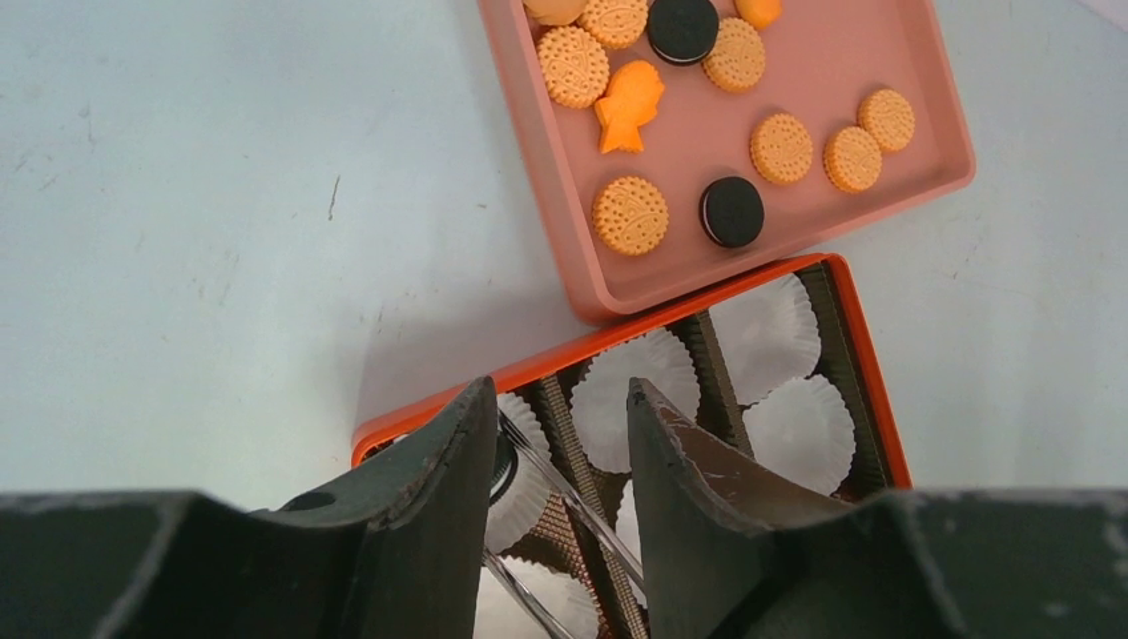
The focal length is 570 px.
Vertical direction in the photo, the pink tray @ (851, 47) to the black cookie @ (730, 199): down.
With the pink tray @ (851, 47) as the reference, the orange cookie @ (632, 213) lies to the left in the picture.
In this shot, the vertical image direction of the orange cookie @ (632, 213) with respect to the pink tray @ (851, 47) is down.
